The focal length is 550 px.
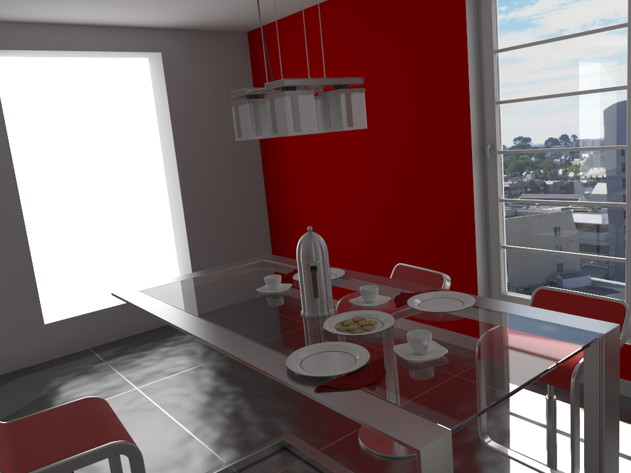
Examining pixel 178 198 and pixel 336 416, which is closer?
pixel 336 416

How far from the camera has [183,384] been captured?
146 inches

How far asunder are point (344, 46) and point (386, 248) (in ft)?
5.27

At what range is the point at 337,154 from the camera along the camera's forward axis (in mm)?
4544

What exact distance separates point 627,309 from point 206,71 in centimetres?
410

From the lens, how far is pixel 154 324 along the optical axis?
4.92 m

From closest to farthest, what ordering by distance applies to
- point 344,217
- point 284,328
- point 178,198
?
point 284,328
point 344,217
point 178,198

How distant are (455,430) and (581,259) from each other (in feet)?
8.31

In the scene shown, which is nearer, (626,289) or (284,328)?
(284,328)

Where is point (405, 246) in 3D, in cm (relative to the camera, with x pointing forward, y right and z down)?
(413, 68, 8)

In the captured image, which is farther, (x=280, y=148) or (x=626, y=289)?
(x=280, y=148)

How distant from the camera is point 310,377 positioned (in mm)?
1316

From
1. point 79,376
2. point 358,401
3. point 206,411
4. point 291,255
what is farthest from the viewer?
point 291,255

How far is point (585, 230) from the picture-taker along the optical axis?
315 cm

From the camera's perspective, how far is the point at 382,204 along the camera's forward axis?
4238 mm

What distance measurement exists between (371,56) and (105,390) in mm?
3032

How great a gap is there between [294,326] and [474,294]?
91.6 inches

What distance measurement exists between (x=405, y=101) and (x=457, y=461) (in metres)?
2.40

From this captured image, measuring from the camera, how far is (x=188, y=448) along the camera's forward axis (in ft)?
9.54

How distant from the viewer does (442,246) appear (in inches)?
152

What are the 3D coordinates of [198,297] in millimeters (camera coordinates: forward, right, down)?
(2102, -449, 236)

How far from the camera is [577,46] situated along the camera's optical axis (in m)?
3.00

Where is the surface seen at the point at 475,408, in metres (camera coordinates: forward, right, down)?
(1.10, 0.32, 0.35)
